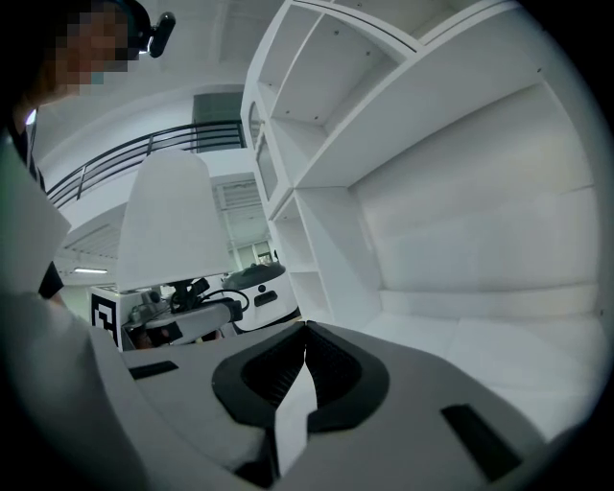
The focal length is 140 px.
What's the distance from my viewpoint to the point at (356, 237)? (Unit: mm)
489 millimetres

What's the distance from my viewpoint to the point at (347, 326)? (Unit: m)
0.419 metres

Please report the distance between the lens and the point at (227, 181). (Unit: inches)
73.4 inches

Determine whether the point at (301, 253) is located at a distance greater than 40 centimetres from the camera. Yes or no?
yes

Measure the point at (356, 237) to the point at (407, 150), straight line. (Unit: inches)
12.5 inches

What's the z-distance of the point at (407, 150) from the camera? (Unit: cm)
31.6 centimetres

